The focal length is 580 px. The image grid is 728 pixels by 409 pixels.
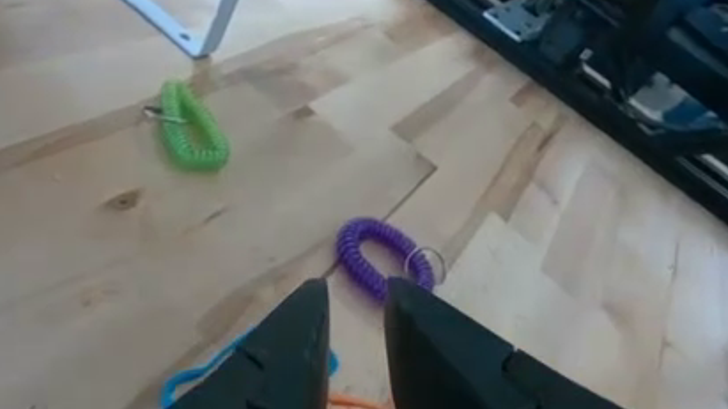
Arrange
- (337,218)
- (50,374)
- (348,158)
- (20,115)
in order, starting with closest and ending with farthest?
1. (50,374)
2. (20,115)
3. (337,218)
4. (348,158)

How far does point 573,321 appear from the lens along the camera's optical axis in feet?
1.133

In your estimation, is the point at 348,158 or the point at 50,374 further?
the point at 348,158

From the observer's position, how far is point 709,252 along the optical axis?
1.695 feet

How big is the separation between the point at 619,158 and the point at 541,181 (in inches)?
6.29

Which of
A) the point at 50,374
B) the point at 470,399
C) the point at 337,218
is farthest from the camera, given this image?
the point at 337,218

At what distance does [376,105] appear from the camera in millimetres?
410

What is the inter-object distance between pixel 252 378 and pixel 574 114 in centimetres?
59.1

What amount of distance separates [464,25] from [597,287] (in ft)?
1.133

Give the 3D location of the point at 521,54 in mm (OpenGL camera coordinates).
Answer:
(162, 156, -611)

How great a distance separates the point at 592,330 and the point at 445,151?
149 mm

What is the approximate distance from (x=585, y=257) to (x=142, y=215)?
0.977 feet

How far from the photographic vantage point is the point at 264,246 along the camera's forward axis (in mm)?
261

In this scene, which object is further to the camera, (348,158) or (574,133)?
(574,133)

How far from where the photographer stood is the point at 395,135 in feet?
1.287

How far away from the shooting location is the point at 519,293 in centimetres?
33.9

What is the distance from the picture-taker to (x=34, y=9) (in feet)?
0.963

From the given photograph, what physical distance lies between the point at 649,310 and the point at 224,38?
335 mm

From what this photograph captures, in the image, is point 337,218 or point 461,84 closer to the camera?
point 337,218

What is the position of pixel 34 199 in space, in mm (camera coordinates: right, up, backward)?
(-130, 2, -215)

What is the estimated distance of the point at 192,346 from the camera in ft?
0.682

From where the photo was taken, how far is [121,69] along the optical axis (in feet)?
0.970

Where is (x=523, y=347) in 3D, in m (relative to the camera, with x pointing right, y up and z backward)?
(0.081, -0.074, -0.306)
